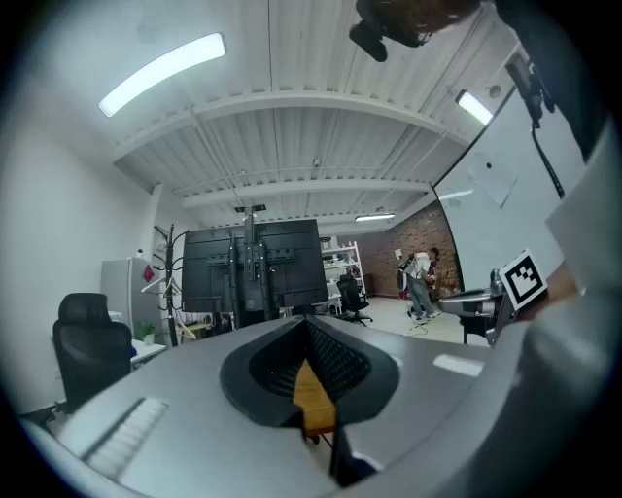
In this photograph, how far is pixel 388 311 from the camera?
338.2 cm

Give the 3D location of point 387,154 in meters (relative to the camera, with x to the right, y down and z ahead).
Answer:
(1.289, -1.525, 2.022)

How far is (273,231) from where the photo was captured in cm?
110.1

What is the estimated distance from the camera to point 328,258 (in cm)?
395.8

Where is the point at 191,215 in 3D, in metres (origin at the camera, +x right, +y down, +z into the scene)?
(-2.531, -0.672, 2.652)

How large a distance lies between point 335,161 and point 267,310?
230.2 cm

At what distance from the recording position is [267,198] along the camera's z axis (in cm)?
276.3

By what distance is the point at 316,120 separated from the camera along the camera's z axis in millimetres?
1409

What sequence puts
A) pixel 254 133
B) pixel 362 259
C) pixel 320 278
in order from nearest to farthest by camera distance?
pixel 320 278 → pixel 254 133 → pixel 362 259

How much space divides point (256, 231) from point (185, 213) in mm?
2574

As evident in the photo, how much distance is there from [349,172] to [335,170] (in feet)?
0.912

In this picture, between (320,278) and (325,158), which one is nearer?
(320,278)

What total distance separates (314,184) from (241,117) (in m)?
1.587

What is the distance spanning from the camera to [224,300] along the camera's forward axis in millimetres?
892

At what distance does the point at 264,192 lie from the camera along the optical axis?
94.40 inches

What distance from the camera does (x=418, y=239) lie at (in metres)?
3.665

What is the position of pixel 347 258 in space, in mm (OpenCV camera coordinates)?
(1071, 329, 4016)

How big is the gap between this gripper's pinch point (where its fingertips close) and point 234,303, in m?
0.874

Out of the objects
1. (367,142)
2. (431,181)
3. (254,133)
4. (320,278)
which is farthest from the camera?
(431,181)

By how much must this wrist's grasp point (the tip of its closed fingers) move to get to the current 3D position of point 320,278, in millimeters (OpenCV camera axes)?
(72, 177, 921)

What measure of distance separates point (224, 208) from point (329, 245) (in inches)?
108.55

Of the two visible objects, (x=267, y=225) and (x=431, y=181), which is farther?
(x=431, y=181)

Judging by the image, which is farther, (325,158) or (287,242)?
(325,158)

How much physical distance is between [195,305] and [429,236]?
15.350 feet

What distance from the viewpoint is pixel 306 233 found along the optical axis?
1127mm

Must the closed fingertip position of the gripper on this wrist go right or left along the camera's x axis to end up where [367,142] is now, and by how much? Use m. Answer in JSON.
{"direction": "right", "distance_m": 0.847}

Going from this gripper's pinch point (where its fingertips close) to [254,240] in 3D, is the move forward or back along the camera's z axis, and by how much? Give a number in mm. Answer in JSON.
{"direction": "forward", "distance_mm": 860}
